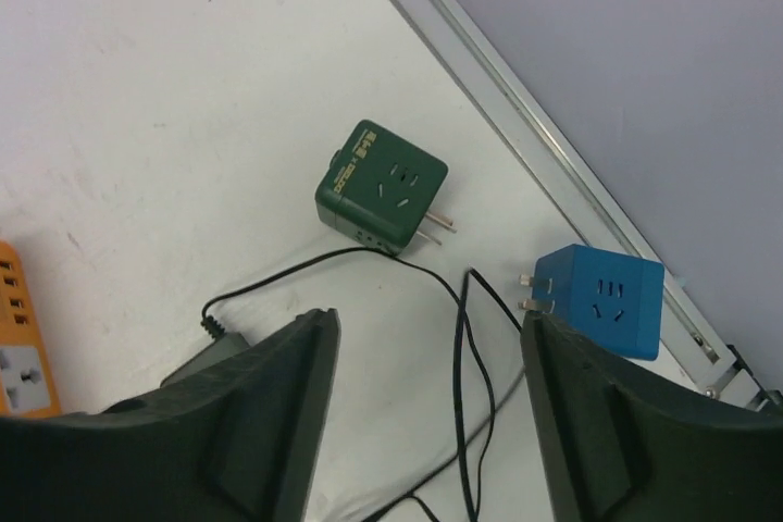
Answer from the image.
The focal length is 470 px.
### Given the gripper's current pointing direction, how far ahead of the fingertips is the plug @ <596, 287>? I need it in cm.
~7.7 centimeters

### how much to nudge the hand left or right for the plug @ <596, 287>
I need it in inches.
3.6 inches to the right

